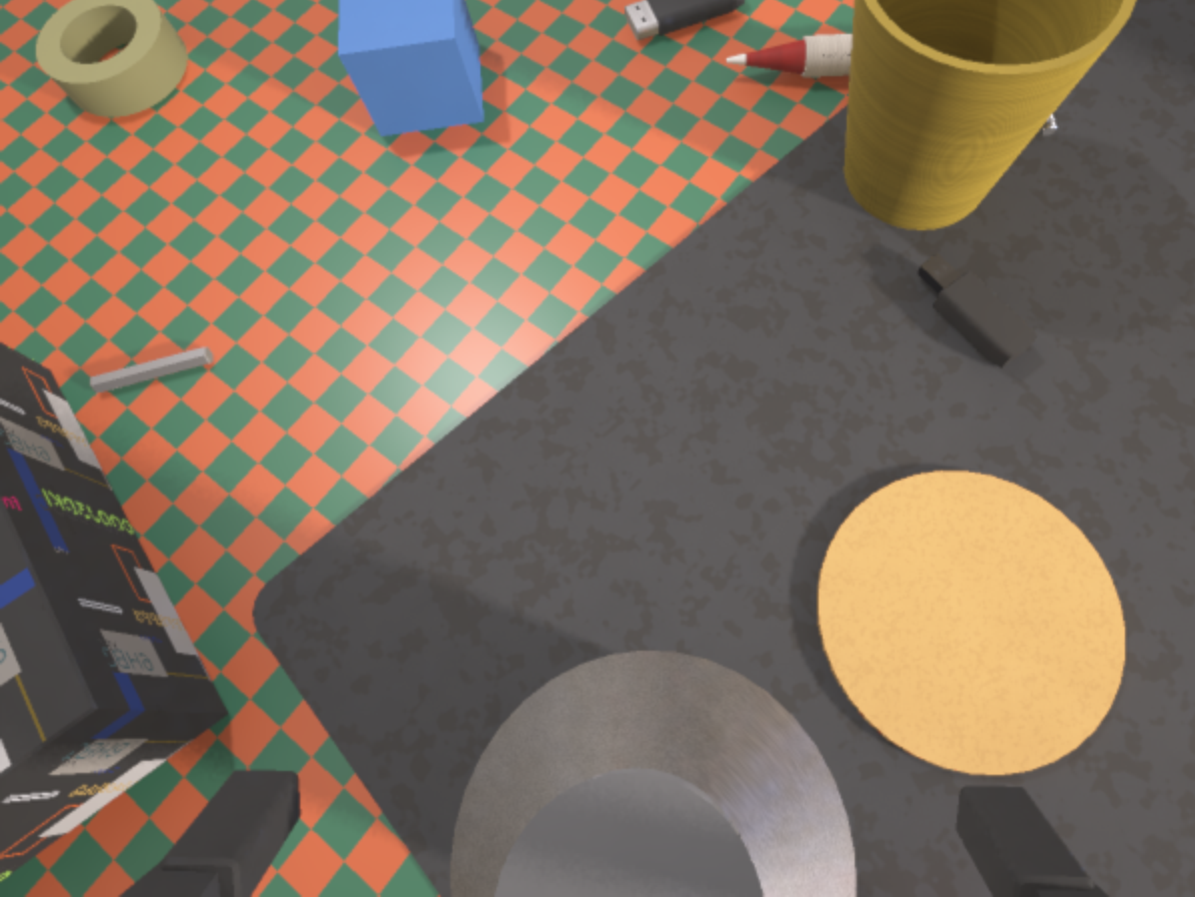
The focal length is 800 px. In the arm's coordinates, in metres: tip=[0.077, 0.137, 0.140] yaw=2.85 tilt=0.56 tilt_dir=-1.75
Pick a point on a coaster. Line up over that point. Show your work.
Coaster: at (971, 623)
Where the gripper would land: (648, 780)
Error right in the image ~ 0.090 m
Error up in the image ~ 0.040 m
Image right, in the arm's axes = (cos(yaw), sin(yaw)) = (cos(2.85), sin(2.85)) = (-0.958, 0.287)
Image up, in the arm's axes = (-sin(yaw), cos(yaw)) = (-0.287, -0.958)
Move = error right * image right + error up * image up = 0.090 * (-0.958, 0.287) + 0.040 * (-0.287, -0.958) = (-0.098, -0.012) m
Target = tip + move = (0.077, 0.137) + (-0.098, -0.012) = (-0.021, 0.125) m
Length of the move = sqrt((-0.098)**2 + (-0.012)**2) = 0.099 m
Already lined up (within 0.02 m)? 0.099 >= 0.02, so no
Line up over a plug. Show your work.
Plug: at (685, 5)
Where the gripper would land: (648, 780)
Error right in the image ~ 0.007 m
Error up in the image ~ 0.285 m
Image right, in the arm's axes = (cos(yaw), sin(yaw)) = (cos(2.85), sin(2.85)) = (-0.958, 0.287)
Image up, in the arm's axes = (-sin(yaw), cos(yaw)) = (-0.287, -0.958)
Move = error right * image right + error up * image up = 0.007 * (-0.958, 0.287) + 0.285 * (-0.287, -0.958) = (-0.089, -0.271) m
Target = tip + move = (0.077, 0.137) + (-0.089, -0.271) = (-0.012, -0.134) m
Length of the move = sqrt((-0.089)**2 + (-0.271)**2) = 0.285 m
Already lined up (within 0.02 m)? 0.285 >= 0.02, so no
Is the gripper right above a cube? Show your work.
Cube: at (411, 45)
Where the gripper would land: (648, 780)
Error right in the image ~ -0.090 m
Error up in the image ~ 0.235 m
Image right, in the arm's axes = (cos(yaw), sin(yaw)) = (cos(2.85), sin(2.85)) = (-0.958, 0.287)
Image up, in the arm's axes = (-sin(yaw), cos(yaw)) = (-0.287, -0.958)
Move = error right * image right + error up * image up = -0.090 * (-0.958, 0.287) + 0.235 * (-0.287, -0.958) = (0.019, -0.251) m
Target = tip + move = (0.077, 0.137) + (0.019, -0.251) = (0.096, -0.114) m
Length of the move = sqrt(0.019**2 + (-0.251)**2) = 0.252 m
Lined up (within 0.02 m)? 0.252 >= 0.02, so no
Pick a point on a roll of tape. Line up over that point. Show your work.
Roll of tape: at (99, 37)
Where the gripper would land: (648, 780)
Error right in the image ~ -0.245 m
Error up in the image ~ 0.283 m
Image right, in the arm's axes = (cos(yaw), sin(yaw)) = (cos(2.85), sin(2.85)) = (-0.958, 0.287)
Image up, in the arm's axes = (-sin(yaw), cos(yaw)) = (-0.287, -0.958)
Move = error right * image right + error up * image up = -0.245 * (-0.958, 0.287) + 0.283 * (-0.287, -0.958) = (0.153, -0.341) m
Target = tip + move = (0.077, 0.137) + (0.153, -0.341) = (0.230, -0.204) m
Length of the move = sqrt(0.153**2 + (-0.341)**2) = 0.374 m
Already lined up (within 0.02 m)? 0.374 >= 0.02, so no
